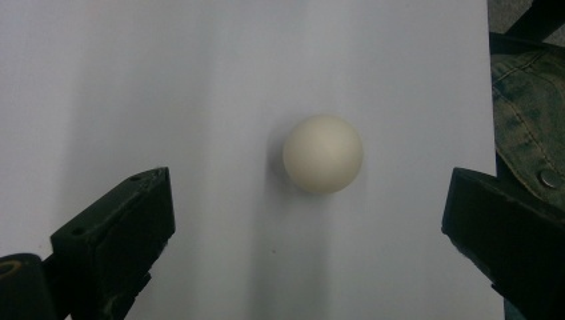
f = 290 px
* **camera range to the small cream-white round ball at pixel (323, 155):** 13.1 cm
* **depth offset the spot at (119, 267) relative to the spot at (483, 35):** -12.0 cm
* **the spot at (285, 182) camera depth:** 16.8 cm
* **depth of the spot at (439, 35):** 18.2 cm
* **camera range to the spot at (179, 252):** 16.1 cm
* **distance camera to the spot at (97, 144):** 16.7 cm
